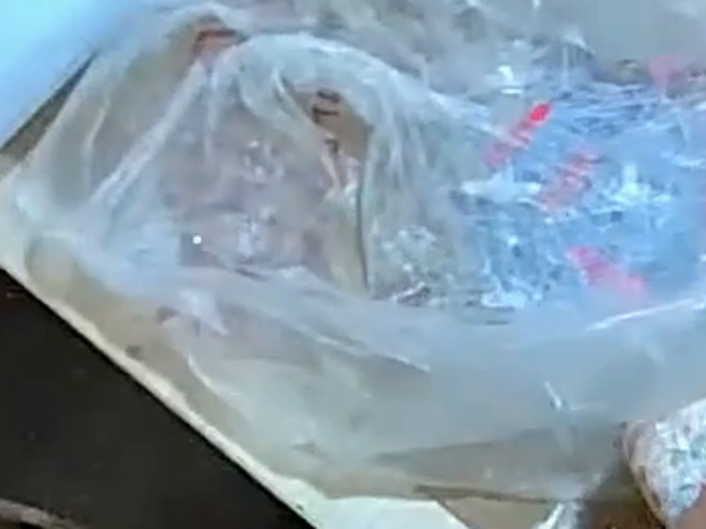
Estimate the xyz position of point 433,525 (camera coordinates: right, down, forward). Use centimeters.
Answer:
(2.7, 8.8, 38.2)

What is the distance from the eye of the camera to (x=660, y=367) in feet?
1.172

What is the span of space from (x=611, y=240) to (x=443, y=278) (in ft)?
0.203

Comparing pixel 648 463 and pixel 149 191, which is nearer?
pixel 648 463

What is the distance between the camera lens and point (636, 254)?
15.55 inches

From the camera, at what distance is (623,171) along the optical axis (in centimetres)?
40.3

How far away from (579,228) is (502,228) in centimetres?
2.8

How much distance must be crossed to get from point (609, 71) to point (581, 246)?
7.5cm

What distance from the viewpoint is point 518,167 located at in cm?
41.0

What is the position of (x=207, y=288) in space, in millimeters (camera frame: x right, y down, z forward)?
(-45, 8, 363)

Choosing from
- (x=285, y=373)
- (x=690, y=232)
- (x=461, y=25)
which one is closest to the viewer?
(x=285, y=373)

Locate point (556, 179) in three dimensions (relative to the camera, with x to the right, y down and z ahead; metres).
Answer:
(0.074, -0.031, 0.406)

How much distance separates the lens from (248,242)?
40.3 cm

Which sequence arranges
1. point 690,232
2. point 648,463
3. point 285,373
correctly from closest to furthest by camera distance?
point 648,463 < point 285,373 < point 690,232

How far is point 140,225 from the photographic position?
1.295 feet

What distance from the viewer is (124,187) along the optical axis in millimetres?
398

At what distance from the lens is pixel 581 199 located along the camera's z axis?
0.403 meters

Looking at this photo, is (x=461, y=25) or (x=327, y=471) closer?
(x=327, y=471)

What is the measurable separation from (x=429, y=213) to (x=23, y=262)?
0.487ft

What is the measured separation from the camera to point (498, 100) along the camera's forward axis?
1.346ft

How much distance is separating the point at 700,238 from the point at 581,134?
0.058 metres
